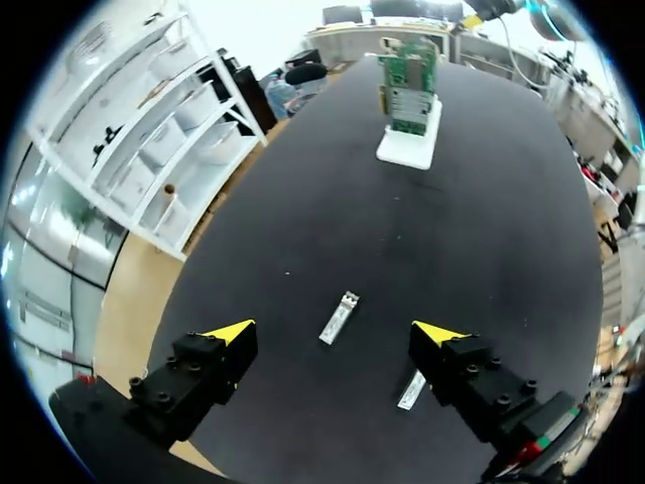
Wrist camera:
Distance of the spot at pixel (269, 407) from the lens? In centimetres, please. 18.0cm.
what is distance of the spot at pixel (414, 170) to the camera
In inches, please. It's roughly 10.7in from the lens.
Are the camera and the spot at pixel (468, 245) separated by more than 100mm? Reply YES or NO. YES
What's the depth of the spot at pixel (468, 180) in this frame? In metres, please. About 0.246m from the camera.
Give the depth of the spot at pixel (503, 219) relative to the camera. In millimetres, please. 210mm.
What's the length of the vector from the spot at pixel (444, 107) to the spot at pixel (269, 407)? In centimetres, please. Best guess: 58.6cm.
